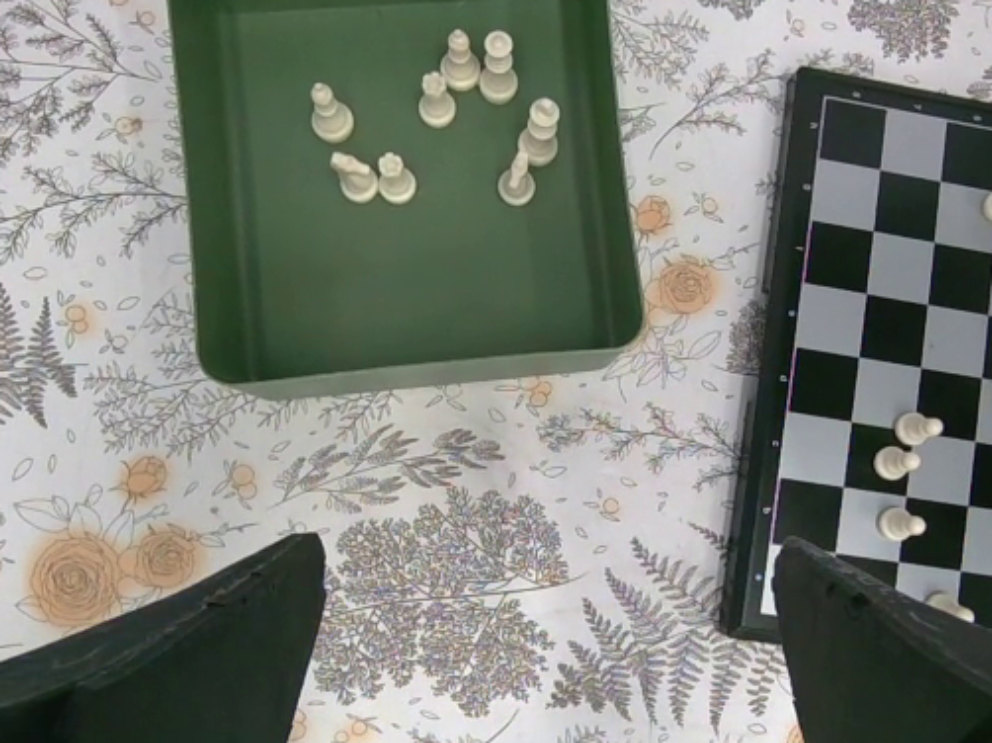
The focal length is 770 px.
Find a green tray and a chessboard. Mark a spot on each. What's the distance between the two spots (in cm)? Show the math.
Green tray: pixel (329, 295), depth ≈ 37.0 cm
Chessboard: pixel (904, 301), depth ≈ 37.5 cm
Difference in the image plane ≈ 27.9 cm
Depth difference = 37.5 - 37.0 = 0.5 cm
Distance = √(difference in the image plane² + depth difference²) = √(27.9² + 0.5²) = 27.9 cm
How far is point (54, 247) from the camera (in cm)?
36.2
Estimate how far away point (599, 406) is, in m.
0.377
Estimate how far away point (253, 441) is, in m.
0.364
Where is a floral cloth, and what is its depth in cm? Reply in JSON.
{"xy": [536, 736], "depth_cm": 36.6}
